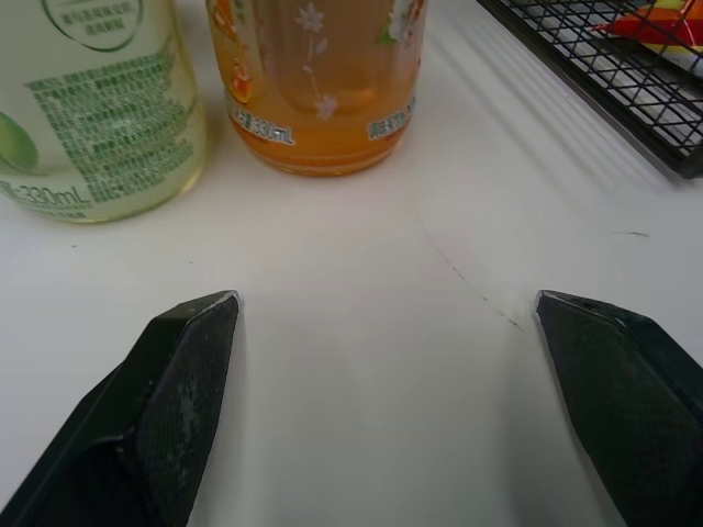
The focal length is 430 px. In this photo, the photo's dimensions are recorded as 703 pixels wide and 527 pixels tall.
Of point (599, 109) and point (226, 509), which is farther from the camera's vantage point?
point (599, 109)

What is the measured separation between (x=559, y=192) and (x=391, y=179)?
53mm

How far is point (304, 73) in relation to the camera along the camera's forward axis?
0.356 ft

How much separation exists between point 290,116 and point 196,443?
3.32 inches

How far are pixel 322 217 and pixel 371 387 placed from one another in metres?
0.050

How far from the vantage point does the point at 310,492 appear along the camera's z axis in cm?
8.4

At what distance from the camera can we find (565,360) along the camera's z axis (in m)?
0.094

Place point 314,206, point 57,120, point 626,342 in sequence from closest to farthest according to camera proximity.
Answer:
point 626,342 → point 57,120 → point 314,206

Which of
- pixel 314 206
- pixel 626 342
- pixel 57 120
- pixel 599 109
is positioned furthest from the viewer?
pixel 599 109

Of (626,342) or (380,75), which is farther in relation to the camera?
(380,75)

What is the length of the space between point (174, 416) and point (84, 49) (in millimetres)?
76

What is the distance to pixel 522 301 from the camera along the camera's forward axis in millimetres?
110

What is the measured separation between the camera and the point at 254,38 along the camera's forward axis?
0.104 meters

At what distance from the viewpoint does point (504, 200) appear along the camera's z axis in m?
0.132

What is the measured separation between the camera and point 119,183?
11.2 centimetres

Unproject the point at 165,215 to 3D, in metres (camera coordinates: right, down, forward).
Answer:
(-0.053, -0.014, 0.122)

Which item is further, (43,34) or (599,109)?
(599,109)

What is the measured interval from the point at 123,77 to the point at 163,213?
0.038 m

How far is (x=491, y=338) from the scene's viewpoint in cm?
10.2

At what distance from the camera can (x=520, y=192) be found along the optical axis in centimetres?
13.5

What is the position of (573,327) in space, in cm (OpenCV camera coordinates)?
(4.4, 1.3, 8.6)

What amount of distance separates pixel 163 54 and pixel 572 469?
12.8 cm

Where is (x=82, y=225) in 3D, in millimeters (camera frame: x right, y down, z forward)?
(-74, -11, 118)
